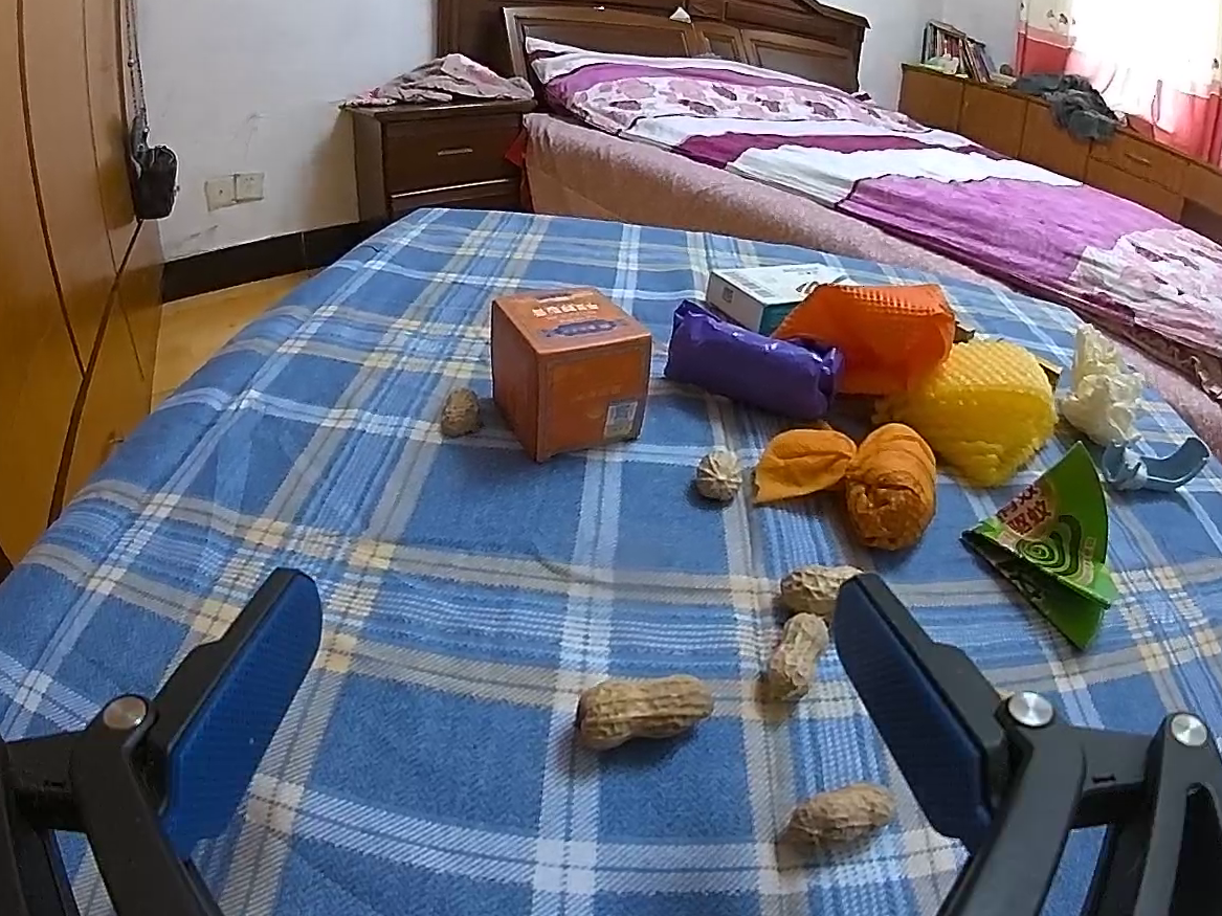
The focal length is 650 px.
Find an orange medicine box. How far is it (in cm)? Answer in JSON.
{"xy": [568, 356], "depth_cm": 21.4}
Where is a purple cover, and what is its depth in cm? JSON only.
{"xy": [719, 356], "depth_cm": 25.8}
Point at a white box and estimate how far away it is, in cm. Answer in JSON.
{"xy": [754, 299], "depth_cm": 32.3}
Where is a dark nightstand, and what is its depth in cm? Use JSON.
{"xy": [417, 153], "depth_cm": 156.7}
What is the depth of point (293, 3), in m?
1.472
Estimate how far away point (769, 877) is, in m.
0.106
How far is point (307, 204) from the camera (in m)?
1.788
